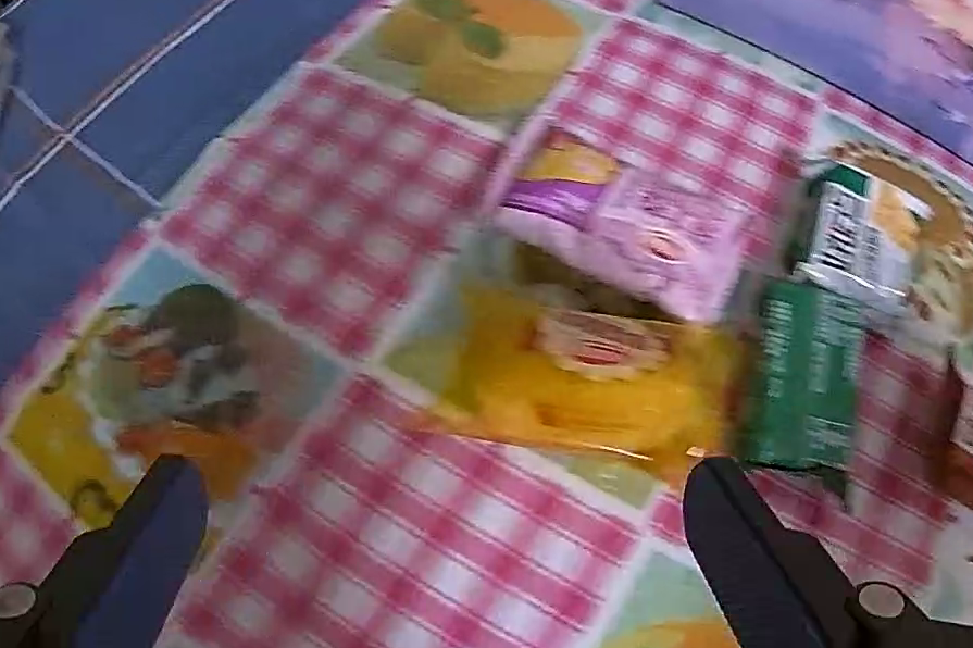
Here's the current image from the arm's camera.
With 12 o'clock as straight ahead, which is closer to the direction of the pink-purple pack at [670, 245] for a viewer in front of the camera looking back at it: 3 o'clock or 9 o'clock?
[A] 9 o'clock [B] 3 o'clock
[A]
If you slide a sheet of paper down over the printed photo from its top edge, which of the yellow snack pack at [543, 377] or the pink-purple pack at [670, 245] gets hidden first?
[A] the yellow snack pack [B] the pink-purple pack
[B]
